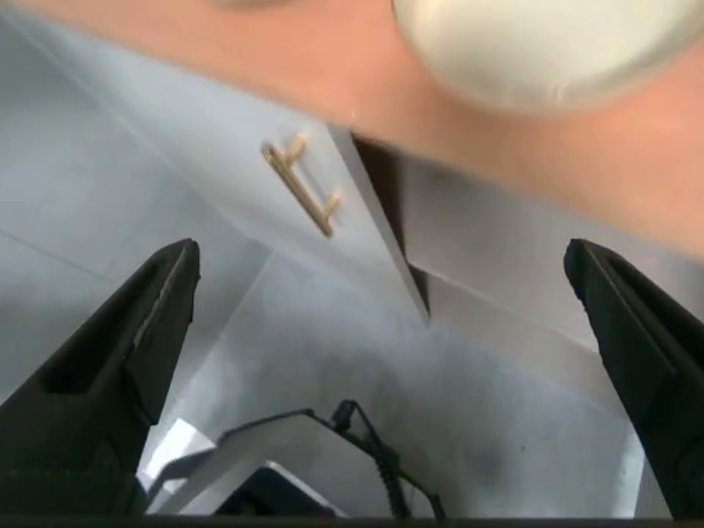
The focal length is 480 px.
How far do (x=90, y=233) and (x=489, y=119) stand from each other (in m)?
0.661

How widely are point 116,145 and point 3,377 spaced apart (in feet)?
1.245

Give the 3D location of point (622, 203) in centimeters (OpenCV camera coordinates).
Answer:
(11.5, -2.6, 20.3)

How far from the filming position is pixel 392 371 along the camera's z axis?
977 millimetres

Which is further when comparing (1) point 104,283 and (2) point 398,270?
(1) point 104,283

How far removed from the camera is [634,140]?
21.2 cm

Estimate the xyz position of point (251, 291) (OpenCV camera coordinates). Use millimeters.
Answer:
(-234, 64, 1125)

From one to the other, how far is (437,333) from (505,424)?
0.692 feet

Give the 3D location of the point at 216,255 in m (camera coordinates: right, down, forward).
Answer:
(-0.275, -0.016, 0.977)

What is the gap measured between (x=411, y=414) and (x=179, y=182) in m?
0.607

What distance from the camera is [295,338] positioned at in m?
1.059

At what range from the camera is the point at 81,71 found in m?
0.512

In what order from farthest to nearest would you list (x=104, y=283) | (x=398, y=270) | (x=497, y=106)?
(x=104, y=283), (x=398, y=270), (x=497, y=106)

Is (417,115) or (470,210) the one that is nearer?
(417,115)

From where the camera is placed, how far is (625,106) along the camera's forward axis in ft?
0.716

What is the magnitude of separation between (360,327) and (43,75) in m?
0.702

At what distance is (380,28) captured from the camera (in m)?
0.267

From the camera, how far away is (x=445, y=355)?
3.146ft

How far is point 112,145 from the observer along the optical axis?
0.671 meters

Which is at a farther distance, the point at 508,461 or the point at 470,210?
the point at 508,461

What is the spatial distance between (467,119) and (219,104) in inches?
8.41

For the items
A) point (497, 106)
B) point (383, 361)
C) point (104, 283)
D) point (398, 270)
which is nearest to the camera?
point (497, 106)

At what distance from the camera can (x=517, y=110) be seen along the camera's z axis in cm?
22.4
